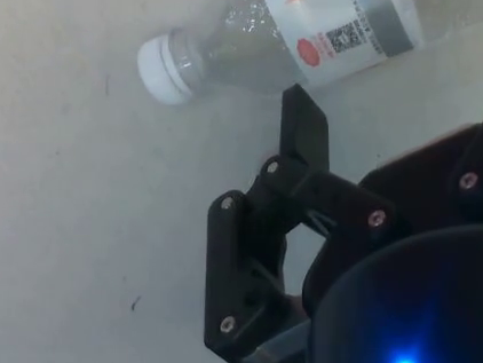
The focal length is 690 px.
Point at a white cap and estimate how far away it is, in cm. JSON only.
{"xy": [165, 85], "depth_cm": 30.8}
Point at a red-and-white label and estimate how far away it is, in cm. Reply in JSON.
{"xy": [331, 5], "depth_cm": 26.8}
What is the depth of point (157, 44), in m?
0.309
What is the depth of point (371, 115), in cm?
37.5
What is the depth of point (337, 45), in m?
0.277
